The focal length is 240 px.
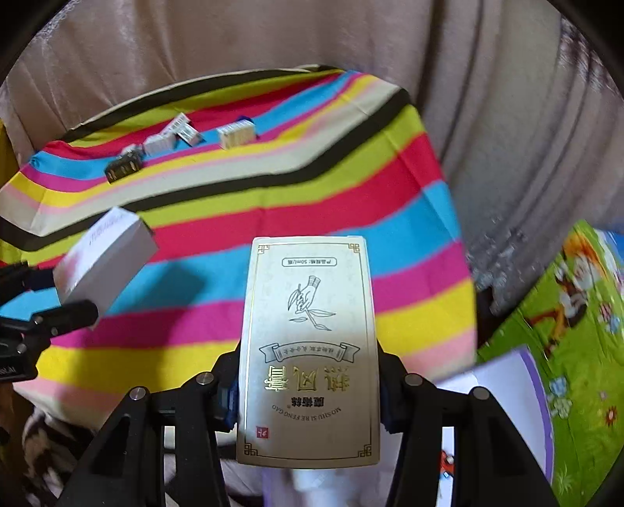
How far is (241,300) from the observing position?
0.711 ft

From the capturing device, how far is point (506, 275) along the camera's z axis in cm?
74.7

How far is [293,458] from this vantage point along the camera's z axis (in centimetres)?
6.5

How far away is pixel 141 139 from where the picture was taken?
0.402 metres

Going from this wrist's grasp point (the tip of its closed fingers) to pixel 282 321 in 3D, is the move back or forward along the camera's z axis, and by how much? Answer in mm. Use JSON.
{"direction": "back", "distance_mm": 44}

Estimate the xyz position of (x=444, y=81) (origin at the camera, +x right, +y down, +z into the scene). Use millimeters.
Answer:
(258, -355, 299)

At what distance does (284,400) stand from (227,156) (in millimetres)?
414

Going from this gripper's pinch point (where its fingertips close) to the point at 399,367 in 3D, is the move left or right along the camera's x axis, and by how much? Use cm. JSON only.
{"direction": "right", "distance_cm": 3.5}

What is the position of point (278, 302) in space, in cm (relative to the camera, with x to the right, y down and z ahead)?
(-1.2, 1.3, 8.9)

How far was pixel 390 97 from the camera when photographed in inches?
10.12

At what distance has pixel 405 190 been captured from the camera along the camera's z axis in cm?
25.4

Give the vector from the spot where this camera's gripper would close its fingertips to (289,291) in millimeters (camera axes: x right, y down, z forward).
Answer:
(-9, -27, -39)

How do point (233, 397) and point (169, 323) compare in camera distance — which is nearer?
point (233, 397)

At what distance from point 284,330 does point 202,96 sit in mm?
546

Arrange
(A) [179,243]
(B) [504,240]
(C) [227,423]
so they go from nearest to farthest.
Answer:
1. (C) [227,423]
2. (A) [179,243]
3. (B) [504,240]

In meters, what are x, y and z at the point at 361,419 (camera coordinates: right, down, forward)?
(0.019, 0.055, 0.072)

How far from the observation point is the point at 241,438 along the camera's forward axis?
0.067 m

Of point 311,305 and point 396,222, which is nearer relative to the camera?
point 311,305

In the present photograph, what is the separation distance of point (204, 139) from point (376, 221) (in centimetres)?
40.4

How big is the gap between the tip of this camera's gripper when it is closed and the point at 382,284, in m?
0.125

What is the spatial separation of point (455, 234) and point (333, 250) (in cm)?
19.9

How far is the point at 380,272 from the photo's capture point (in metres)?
0.237

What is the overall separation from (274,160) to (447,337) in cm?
35.5

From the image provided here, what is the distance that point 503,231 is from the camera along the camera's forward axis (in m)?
0.671

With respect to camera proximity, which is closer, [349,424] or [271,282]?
[349,424]

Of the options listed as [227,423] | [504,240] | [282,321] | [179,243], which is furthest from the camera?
[504,240]

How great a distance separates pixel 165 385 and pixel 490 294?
3.853 ft
